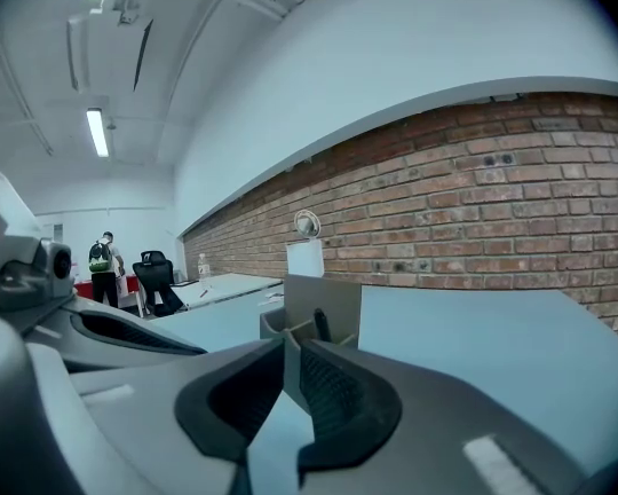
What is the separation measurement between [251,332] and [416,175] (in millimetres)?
747

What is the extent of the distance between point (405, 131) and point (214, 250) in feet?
6.480

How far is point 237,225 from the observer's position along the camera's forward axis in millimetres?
1406

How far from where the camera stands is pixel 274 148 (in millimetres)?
858

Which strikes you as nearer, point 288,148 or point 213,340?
point 213,340

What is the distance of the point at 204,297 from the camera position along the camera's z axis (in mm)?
748

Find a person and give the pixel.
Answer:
(102, 268)

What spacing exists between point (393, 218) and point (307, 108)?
0.630 metres

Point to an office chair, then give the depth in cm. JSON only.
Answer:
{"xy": [158, 277], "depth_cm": 142.3}

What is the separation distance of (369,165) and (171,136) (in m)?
3.186

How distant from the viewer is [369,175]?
0.693m

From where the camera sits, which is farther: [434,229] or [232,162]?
[232,162]

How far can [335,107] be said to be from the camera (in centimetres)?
61.1

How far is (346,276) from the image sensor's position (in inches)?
31.02

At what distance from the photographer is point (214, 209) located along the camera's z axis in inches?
58.18

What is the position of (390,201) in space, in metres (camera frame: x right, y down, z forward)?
(0.322, -0.183, 0.648)

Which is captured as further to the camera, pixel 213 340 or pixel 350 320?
pixel 213 340

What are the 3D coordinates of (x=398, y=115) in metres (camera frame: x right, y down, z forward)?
(0.338, -0.486, 0.525)

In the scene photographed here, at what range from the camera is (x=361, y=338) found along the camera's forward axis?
0.332m
